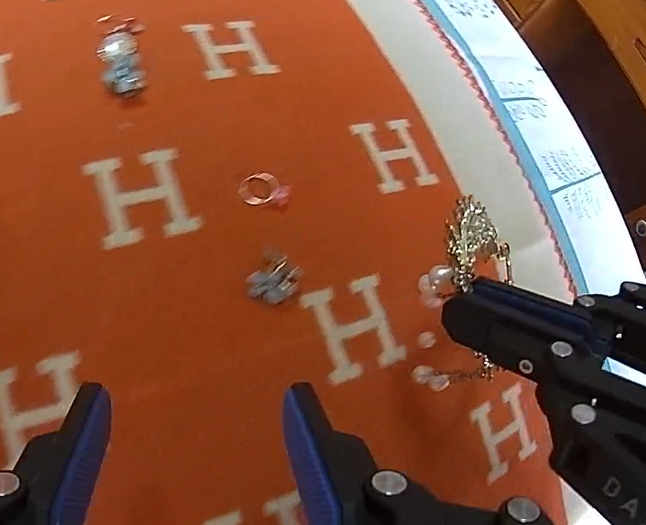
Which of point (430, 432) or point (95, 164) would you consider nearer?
point (95, 164)

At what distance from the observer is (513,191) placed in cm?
31.6

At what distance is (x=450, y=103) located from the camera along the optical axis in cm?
31.9

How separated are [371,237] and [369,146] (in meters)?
0.06

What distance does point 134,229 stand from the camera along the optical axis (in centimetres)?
20.4

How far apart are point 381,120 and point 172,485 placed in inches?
9.26

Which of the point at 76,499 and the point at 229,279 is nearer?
the point at 76,499

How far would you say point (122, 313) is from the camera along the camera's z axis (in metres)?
0.19

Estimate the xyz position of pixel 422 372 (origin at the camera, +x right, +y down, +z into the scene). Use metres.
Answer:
(0.054, 0.056, 0.240)

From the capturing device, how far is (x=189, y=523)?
0.572ft

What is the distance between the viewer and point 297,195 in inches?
9.58

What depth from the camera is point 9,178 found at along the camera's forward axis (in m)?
0.19

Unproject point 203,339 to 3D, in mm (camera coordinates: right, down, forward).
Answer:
(-52, 34, 202)

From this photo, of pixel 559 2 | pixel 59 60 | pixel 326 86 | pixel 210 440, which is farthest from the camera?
pixel 559 2

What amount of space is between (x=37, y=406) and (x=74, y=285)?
57 mm

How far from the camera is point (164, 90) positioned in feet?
0.77

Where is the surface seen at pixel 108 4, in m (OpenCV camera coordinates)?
(-0.124, -0.164, 0.239)

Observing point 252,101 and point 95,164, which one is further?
point 252,101

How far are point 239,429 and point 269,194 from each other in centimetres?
11.6

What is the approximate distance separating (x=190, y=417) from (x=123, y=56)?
191 millimetres

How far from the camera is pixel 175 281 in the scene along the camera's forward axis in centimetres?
20.4

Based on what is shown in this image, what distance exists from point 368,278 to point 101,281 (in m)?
0.13

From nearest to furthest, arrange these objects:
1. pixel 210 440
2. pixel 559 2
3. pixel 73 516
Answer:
pixel 73 516
pixel 210 440
pixel 559 2
